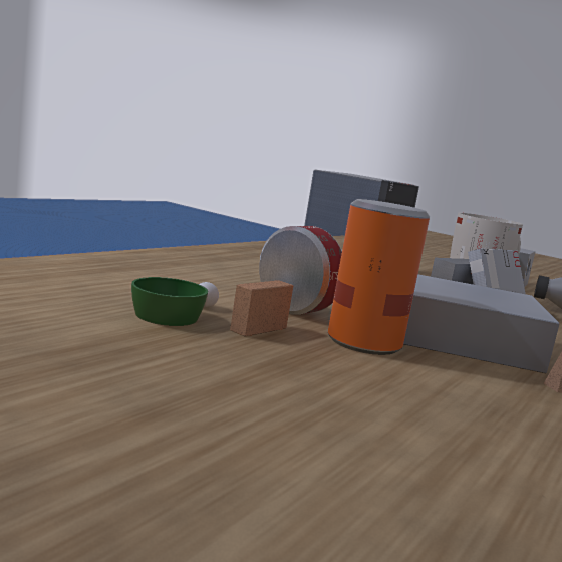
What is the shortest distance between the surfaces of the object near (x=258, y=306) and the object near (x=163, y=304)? about 1.0 inches
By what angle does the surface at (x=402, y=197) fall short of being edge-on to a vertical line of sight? about 0 deg
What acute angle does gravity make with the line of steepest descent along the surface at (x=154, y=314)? about 16 deg
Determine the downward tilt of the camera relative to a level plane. about 12 deg
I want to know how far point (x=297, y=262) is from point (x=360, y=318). about 4.0 inches
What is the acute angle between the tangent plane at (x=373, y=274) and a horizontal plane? about 90 deg
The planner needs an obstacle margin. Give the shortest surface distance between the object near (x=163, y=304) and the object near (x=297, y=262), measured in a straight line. about 3.3 inches
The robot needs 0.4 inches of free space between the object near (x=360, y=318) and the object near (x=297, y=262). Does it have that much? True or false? true
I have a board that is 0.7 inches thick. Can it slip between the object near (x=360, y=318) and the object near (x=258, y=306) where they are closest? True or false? true
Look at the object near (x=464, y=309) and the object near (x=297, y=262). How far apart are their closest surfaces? about 2.4 inches
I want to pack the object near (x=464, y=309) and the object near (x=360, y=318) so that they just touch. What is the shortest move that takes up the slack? about 0.2 inches
